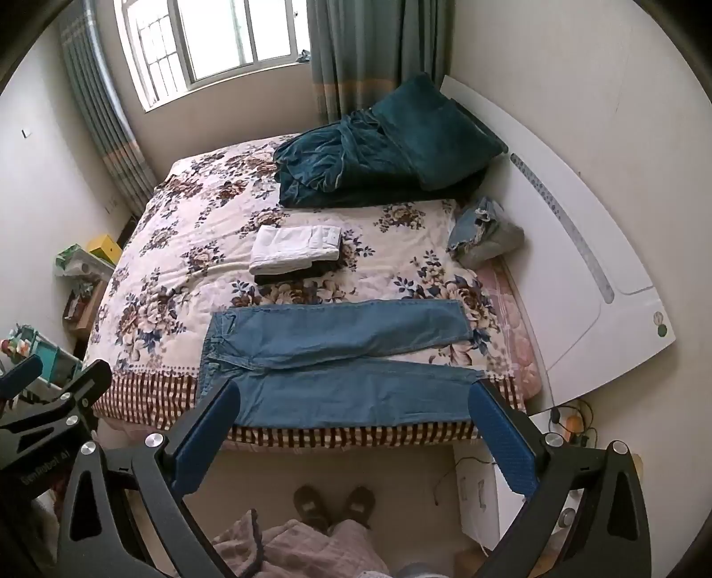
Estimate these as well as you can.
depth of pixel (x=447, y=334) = 0.65 meters.
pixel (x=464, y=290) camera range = 0.72 meters.
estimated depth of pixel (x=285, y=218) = 0.91 meters.
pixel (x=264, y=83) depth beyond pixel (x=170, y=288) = 0.54 meters.
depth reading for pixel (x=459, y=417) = 0.54 meters.
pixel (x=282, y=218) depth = 0.91 meters.
